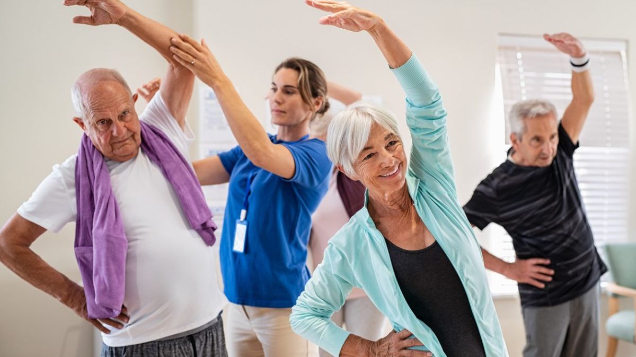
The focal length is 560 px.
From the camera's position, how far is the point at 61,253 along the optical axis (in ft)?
10.8

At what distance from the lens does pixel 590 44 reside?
4277 millimetres

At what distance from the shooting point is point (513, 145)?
9.37ft

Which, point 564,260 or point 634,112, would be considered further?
point 634,112

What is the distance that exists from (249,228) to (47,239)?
1.78m

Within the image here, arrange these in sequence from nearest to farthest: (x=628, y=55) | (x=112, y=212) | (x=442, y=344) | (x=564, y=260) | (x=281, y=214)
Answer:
1. (x=442, y=344)
2. (x=112, y=212)
3. (x=281, y=214)
4. (x=564, y=260)
5. (x=628, y=55)

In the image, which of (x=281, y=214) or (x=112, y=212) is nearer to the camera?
(x=112, y=212)

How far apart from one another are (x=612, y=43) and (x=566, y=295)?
2.50 metres

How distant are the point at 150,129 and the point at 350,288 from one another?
2.92 feet

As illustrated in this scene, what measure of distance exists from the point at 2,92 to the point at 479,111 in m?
3.10

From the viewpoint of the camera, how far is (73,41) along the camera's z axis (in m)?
3.37

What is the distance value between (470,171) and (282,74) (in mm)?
2229

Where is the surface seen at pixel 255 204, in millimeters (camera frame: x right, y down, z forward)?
(-233, 96, 2086)

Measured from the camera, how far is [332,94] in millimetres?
3211

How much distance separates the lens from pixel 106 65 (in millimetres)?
3459

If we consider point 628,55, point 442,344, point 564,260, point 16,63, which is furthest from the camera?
point 628,55

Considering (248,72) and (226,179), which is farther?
(248,72)

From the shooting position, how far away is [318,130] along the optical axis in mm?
2727

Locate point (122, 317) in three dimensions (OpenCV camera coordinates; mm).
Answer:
(-613, 435, 1753)

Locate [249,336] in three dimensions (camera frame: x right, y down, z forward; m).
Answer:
(-0.26, 0.60, 2.13)

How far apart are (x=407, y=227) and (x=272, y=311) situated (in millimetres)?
772

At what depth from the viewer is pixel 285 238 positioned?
209cm

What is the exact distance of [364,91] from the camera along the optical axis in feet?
12.6
